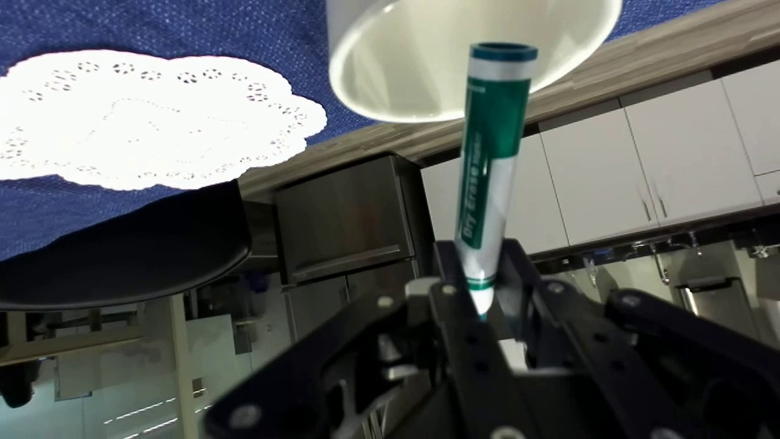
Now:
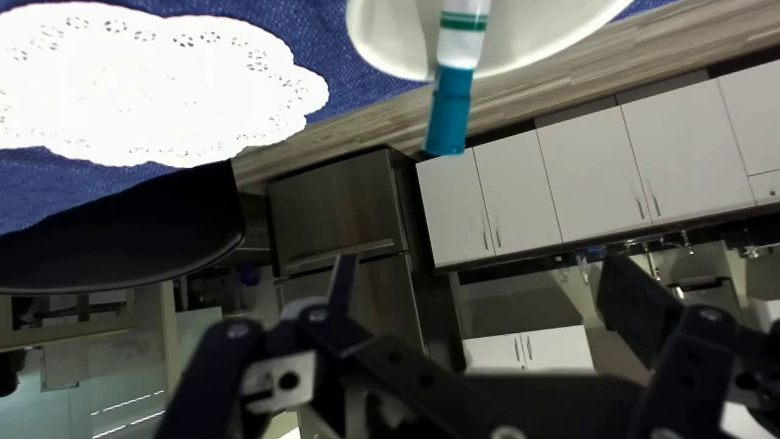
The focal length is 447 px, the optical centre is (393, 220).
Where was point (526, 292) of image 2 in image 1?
hidden
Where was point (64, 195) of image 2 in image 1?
[76, 217]
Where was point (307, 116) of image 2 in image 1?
[307, 138]
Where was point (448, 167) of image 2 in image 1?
[453, 172]
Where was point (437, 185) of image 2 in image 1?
[444, 192]
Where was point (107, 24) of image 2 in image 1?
[116, 67]
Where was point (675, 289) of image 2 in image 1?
[684, 290]
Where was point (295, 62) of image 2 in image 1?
[293, 92]
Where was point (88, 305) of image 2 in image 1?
[99, 316]
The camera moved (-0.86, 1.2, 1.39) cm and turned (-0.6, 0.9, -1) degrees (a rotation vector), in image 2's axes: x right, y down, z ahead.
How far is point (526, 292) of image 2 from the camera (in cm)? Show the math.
Match in image 1: hidden, so can't triangulate
Estimated depth ≈ 371.4 cm
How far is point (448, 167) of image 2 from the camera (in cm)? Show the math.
Match in image 1: (453, 172)
Lens distortion: small
Without the rotation = (453, 172) rotated by (0.6, -0.9, 1) degrees = (447, 168)
Parallax in x = 447 - 448 = -1 px, too small to triangulate
Estimated depth ≈ 330.1 cm
